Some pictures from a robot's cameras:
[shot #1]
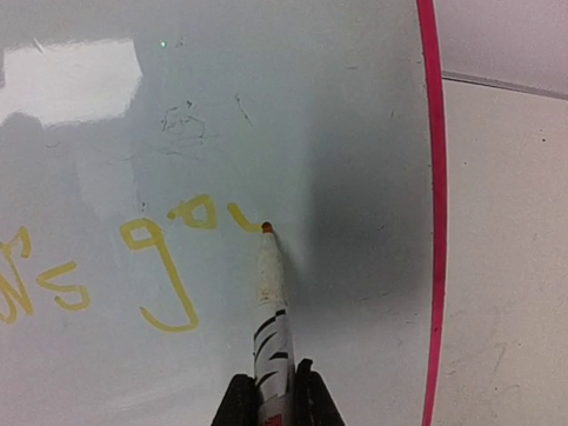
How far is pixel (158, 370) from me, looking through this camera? From the lens, pixel (158, 370) is about 15.9cm away.
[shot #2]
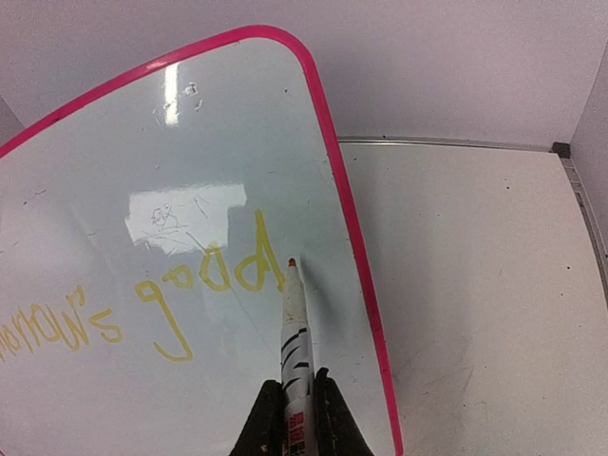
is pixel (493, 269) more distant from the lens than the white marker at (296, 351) Yes
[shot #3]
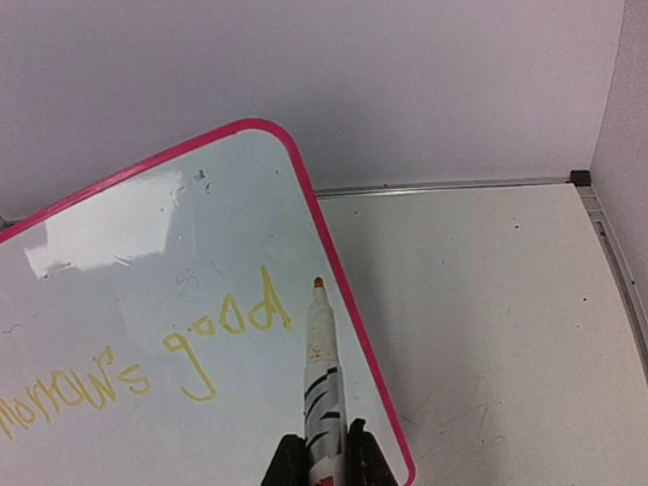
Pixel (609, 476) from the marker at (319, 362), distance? The direct distance between pixel (609, 476) and the marker at (319, 362) works out to 35.2cm.
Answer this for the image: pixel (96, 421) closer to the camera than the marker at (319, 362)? No
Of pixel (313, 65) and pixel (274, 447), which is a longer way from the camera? Between pixel (313, 65) and pixel (274, 447), the one lying at greater depth is pixel (313, 65).
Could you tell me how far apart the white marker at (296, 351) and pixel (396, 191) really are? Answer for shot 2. Between the white marker at (296, 351) and pixel (396, 191), the distance is 33.0cm.
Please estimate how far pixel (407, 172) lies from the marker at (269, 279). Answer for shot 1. The real-world distance between pixel (407, 172) and the marker at (269, 279) is approximately 6.2cm.
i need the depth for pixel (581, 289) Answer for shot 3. The camera is separated from pixel (581, 289) by 40.7cm.
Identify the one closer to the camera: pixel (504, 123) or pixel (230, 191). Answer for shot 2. Of pixel (504, 123) and pixel (230, 191), the lower depth value goes to pixel (230, 191).
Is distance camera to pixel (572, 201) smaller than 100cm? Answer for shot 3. Yes
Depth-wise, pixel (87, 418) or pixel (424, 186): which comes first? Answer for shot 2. In the comparison between pixel (87, 418) and pixel (424, 186), the closer to the camera is pixel (87, 418).
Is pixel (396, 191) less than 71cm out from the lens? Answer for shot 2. Yes
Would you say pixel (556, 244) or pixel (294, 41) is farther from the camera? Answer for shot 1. Checking pixel (556, 244) against pixel (294, 41), the farther from the camera turns out to be pixel (556, 244).
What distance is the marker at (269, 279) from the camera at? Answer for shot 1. Relative to the camera, the marker at (269, 279) sits at a depth of 11.7cm.
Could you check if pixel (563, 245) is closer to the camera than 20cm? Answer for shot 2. No
